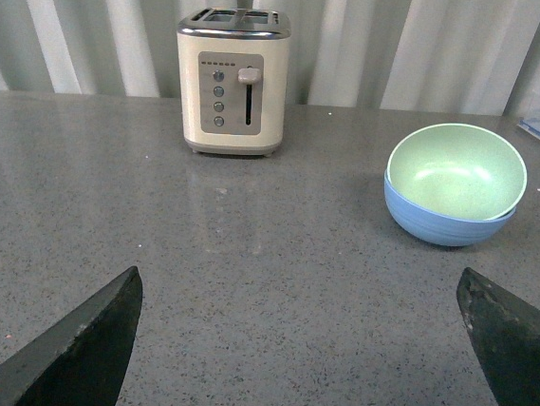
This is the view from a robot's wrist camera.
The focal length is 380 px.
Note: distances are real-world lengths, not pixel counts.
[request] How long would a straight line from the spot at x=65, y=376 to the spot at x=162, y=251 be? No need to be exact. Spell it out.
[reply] Thirty-two centimetres
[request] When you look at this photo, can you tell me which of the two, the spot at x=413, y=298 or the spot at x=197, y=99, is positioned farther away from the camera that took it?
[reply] The spot at x=197, y=99
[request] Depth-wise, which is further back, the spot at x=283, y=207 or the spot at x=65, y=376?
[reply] The spot at x=283, y=207
